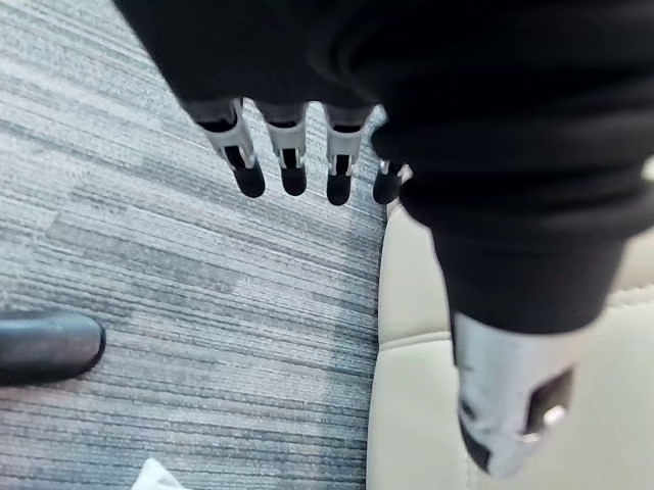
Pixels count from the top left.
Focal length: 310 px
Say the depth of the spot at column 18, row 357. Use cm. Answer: 28.0
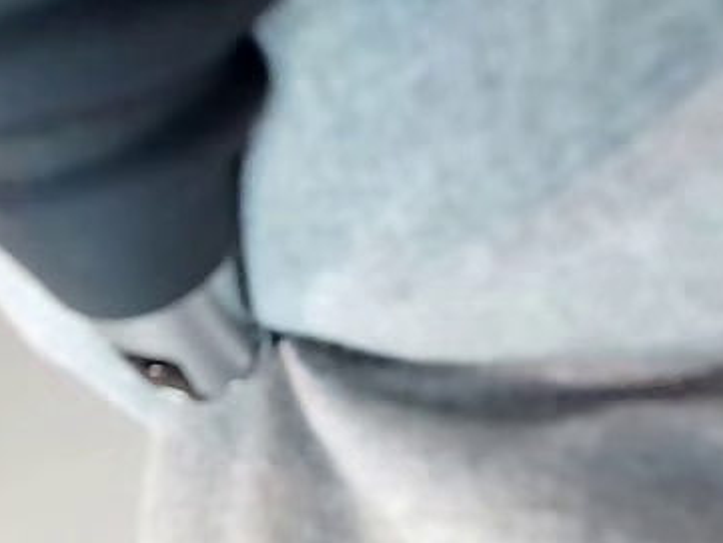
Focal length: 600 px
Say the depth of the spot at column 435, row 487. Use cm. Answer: 8.4
